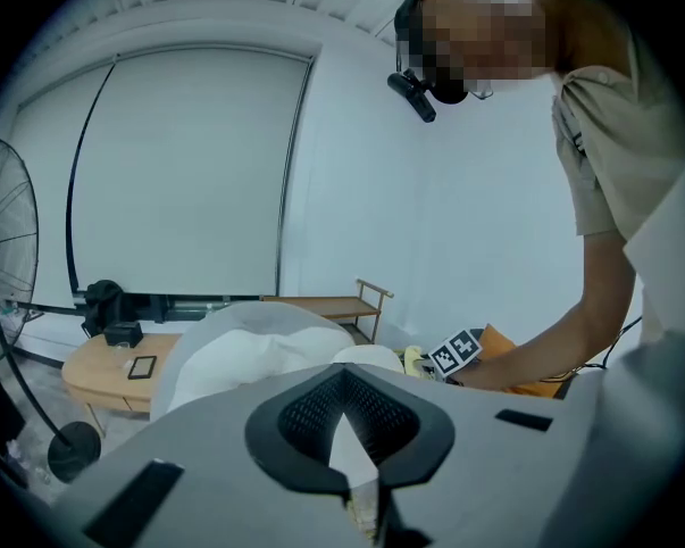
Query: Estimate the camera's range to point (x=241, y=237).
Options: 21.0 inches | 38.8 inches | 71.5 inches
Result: 38.8 inches
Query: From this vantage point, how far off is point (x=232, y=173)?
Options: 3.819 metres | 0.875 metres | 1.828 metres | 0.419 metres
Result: 0.875 metres
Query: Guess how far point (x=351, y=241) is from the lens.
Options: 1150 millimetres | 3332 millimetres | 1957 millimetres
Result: 1150 millimetres
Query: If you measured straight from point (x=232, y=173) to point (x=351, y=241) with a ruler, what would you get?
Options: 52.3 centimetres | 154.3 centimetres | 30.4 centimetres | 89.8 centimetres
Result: 89.8 centimetres
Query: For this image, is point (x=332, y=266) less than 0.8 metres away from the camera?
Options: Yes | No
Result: No
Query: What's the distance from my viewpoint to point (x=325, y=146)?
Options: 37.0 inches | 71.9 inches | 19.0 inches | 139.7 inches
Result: 37.0 inches
